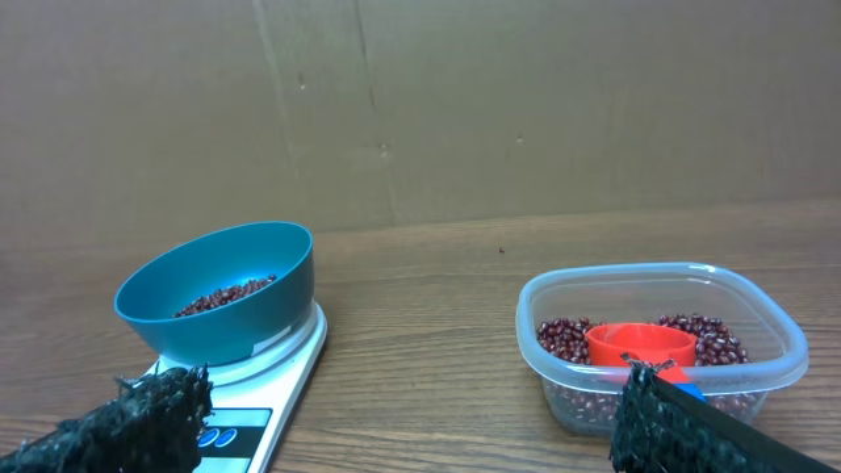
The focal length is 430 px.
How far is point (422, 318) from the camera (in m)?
0.430
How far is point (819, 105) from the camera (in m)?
0.495
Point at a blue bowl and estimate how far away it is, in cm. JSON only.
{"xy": [241, 254], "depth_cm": 45.1}
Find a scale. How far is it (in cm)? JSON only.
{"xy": [258, 382], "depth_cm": 34.4}
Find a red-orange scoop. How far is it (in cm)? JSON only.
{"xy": [655, 343], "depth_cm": 27.6}
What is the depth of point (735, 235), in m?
0.483
